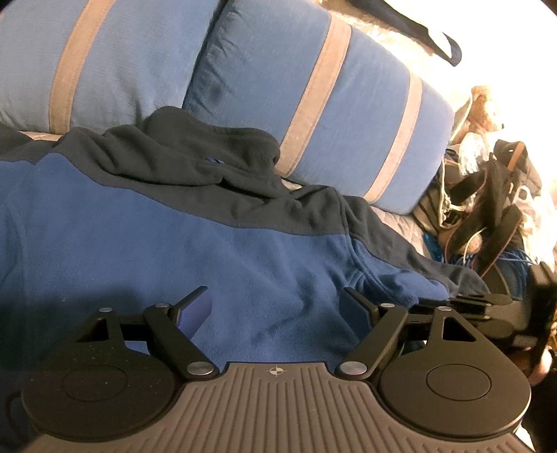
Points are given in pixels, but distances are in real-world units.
Going straight from point (184, 288) to point (377, 148) covers 419 millimeters.
Ranking the blue fleece jacket at pixel (181, 237) and point (446, 75) by depth, the farther comes out as point (446, 75).
distance from the plush toy at pixel (482, 107) to point (424, 221) is roughly 562 millimeters
